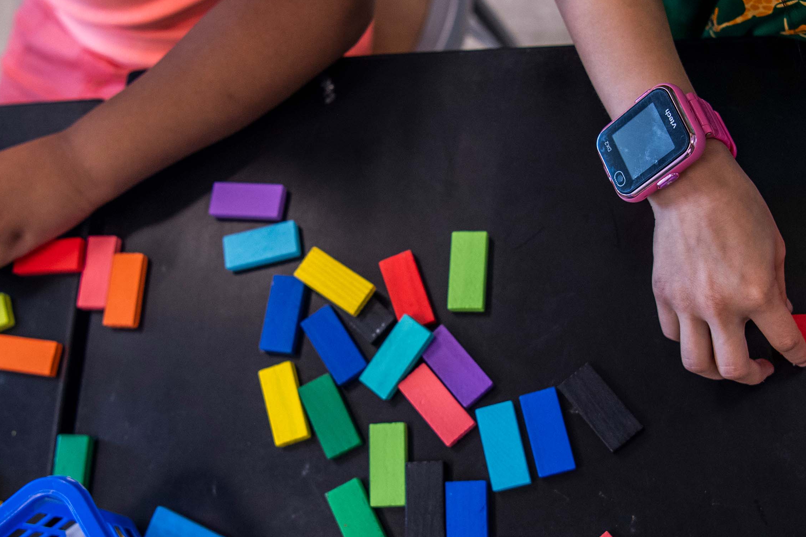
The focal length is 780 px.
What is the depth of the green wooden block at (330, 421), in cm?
67.9
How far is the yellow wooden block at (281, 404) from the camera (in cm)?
68.8
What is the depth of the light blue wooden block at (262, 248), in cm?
72.9
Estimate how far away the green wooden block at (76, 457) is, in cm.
71.4
